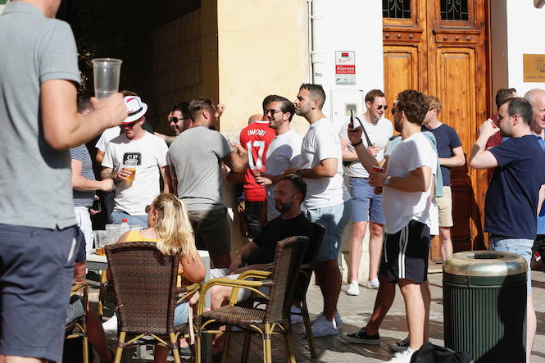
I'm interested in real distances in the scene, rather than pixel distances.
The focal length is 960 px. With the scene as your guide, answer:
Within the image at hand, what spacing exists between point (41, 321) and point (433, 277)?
8976 millimetres

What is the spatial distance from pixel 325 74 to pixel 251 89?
957 millimetres

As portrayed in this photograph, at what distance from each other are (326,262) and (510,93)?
353 centimetres

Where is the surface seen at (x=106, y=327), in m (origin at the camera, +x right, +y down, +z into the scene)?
(-1.42, 1.25, 8.17)

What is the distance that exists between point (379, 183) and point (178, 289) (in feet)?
6.02

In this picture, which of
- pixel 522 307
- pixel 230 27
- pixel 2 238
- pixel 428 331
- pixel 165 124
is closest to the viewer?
pixel 2 238

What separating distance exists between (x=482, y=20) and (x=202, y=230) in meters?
6.05

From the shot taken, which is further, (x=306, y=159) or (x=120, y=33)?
(x=120, y=33)

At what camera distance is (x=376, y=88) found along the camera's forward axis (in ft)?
39.2

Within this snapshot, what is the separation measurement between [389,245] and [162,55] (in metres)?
8.51

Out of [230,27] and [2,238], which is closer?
[2,238]

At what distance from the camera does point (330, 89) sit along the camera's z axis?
1168 centimetres

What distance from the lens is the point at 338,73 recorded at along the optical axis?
38.6 feet

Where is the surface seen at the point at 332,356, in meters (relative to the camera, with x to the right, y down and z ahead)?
(0.47, 1.37, 7.49)

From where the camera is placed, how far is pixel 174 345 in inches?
246

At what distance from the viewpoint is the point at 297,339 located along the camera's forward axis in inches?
322

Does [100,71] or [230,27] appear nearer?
[100,71]

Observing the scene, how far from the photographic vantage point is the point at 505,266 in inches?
231

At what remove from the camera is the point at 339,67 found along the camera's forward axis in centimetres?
1177

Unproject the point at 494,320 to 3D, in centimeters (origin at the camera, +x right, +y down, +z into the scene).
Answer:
(135, 85, 586)

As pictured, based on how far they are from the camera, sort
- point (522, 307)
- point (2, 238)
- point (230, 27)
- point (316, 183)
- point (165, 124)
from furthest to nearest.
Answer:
point (165, 124) > point (230, 27) > point (316, 183) > point (522, 307) > point (2, 238)

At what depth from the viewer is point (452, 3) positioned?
508 inches

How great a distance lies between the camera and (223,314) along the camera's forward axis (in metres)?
6.63
